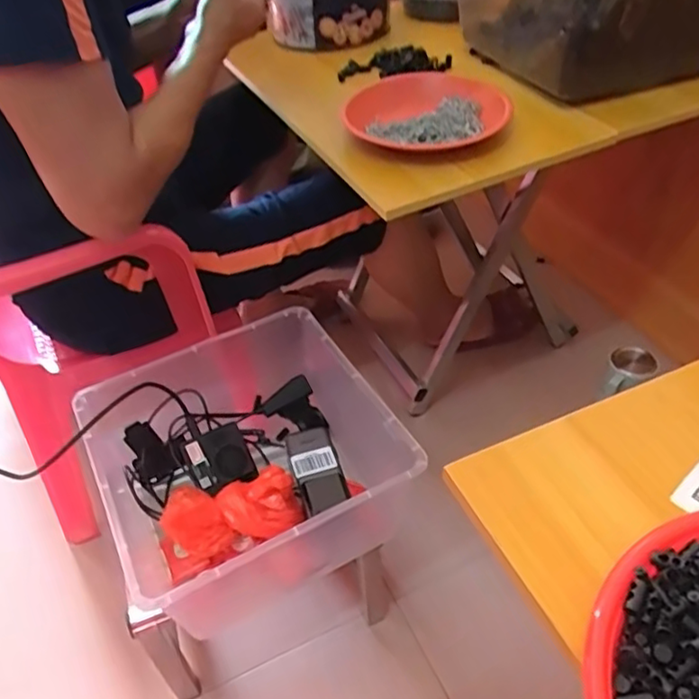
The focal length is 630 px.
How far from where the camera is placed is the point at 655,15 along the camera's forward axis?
0.740 meters

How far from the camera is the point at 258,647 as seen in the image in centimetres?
85.3

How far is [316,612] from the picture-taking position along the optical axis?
865mm

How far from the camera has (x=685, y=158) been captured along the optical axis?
42.04 inches

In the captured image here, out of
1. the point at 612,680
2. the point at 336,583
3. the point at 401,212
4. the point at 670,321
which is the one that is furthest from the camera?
the point at 670,321

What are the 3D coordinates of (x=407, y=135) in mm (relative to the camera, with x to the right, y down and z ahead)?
(69, -252, 747)

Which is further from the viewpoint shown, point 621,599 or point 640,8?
point 640,8

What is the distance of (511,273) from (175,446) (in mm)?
823

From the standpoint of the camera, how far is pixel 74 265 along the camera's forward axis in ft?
2.249

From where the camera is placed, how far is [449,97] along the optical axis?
2.566 ft

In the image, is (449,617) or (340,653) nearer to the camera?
(340,653)

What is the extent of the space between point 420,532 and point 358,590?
0.116m

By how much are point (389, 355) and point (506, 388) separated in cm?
25.0

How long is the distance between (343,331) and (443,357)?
318mm

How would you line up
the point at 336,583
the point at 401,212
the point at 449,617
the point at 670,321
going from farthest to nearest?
1. the point at 670,321
2. the point at 449,617
3. the point at 336,583
4. the point at 401,212

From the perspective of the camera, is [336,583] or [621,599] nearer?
[621,599]

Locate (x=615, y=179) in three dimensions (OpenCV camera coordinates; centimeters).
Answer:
(53.2, -34.0, 126.6)

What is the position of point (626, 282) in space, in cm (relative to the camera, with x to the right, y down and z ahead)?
(58.0, -14.1, 132.6)

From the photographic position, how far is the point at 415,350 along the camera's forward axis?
1290 mm

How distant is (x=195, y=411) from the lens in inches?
31.43

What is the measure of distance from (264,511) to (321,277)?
790 mm

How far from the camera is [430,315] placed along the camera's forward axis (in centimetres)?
124.0

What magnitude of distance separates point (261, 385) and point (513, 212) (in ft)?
1.550
